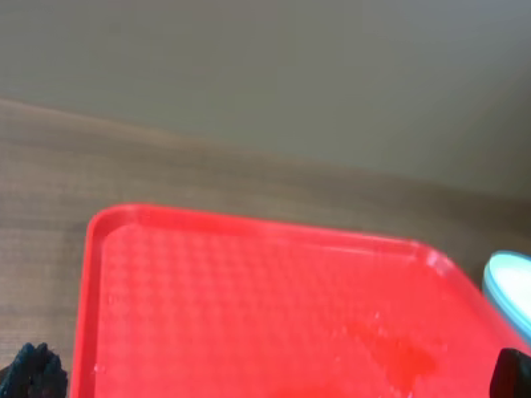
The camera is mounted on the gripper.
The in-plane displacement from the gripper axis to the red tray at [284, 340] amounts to 1 cm right and 16 cm down.
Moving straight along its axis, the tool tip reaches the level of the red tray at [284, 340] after 19 cm.
